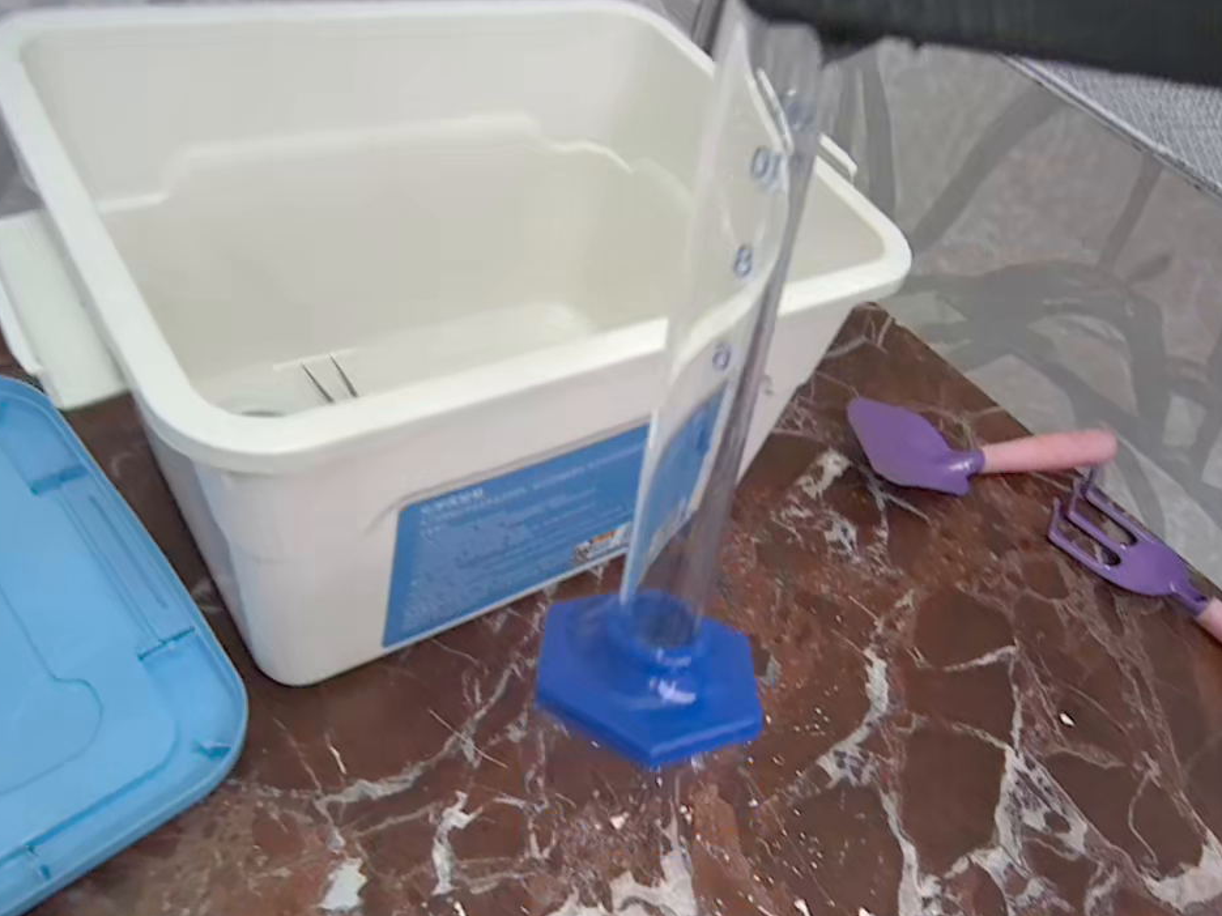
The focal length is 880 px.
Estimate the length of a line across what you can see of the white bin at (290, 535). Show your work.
True size ≈ 27.9 cm
Edge pixels: (330, 5), (344, 670)
Apparent size = √((344 − 330)² + (670 − 5)²) = 665 px
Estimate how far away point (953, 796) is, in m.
0.446
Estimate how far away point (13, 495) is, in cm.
40.8
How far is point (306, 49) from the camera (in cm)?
39.6
